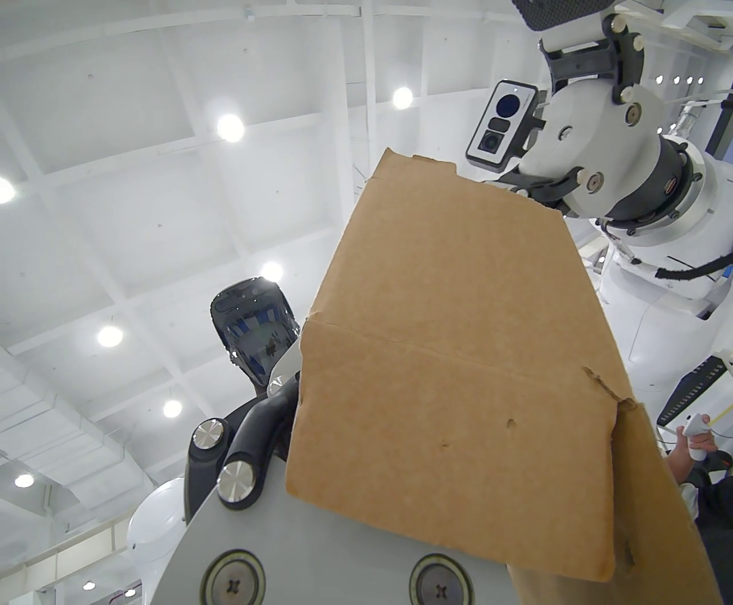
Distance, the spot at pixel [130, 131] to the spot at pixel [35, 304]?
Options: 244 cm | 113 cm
244 cm
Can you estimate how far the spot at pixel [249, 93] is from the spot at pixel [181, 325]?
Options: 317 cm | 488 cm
317 cm
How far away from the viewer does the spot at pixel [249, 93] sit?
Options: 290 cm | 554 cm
290 cm
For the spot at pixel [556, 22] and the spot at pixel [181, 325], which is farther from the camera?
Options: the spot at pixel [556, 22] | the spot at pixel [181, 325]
the spot at pixel [181, 325]
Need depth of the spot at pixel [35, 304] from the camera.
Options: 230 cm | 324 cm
324 cm
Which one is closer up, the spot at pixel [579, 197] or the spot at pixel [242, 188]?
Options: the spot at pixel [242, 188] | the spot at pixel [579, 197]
the spot at pixel [579, 197]
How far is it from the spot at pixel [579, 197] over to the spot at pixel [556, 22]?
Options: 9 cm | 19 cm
9 cm
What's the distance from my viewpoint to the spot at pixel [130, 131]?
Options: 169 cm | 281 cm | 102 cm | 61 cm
281 cm
